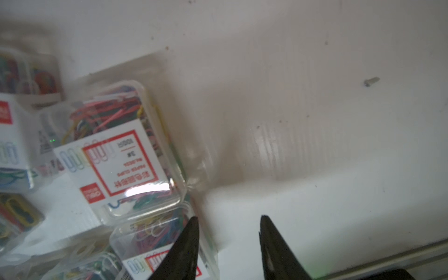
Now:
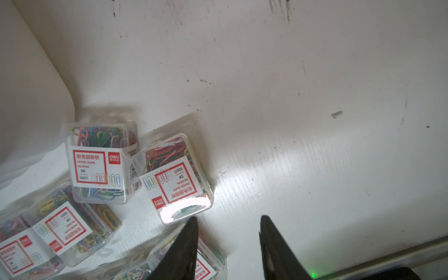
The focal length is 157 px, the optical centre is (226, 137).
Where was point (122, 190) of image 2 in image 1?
[24, 171]
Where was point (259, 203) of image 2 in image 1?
[251, 196]
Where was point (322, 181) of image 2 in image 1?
[333, 172]
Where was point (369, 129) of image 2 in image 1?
[405, 108]
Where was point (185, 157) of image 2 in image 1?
[137, 121]
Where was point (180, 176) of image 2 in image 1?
[130, 154]
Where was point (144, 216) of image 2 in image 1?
[81, 208]
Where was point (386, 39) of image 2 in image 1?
out of view
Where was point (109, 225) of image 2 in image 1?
[16, 222]
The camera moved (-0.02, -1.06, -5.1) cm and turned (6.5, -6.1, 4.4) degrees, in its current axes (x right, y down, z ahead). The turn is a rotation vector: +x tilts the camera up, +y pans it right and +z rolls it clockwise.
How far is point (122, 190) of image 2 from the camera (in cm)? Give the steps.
Match in image 1: (24, 171)
Lens distortion: small
With the camera's turn undone = (24, 171) rotated by (-6.5, 6.1, -4.4) degrees = (61, 199)
Shift in x = 61 - 122 = -61 px
Pixels from centre = 61 - 226 = -165 px
Depth = (focal length · move right - pixels from centre · move ahead) / shift = (157 · (-0.02) - (-165) · (-5.1)) / (-61) = (-3.14 - 841.5) / (-61) = -844.64 / (-61) = 13.8 cm
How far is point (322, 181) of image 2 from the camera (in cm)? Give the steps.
Match in image 1: (333, 172)
Lens distortion: small
With the camera's turn undone = (333, 172) rotated by (-6.5, 6.1, -4.4) degrees = (367, 185)
Shift in x = 367 - 322 = 45 px
Pixels from centre = 367 - 226 = 141 px
Depth = (focal length · move right - pixels from centre · move ahead) / shift = (157 · (-0.02) - 141 · (-5.1)) / 45 = (-3.14 - (-719.1)) / 45 = 715.96 / 45 = 15.9 cm
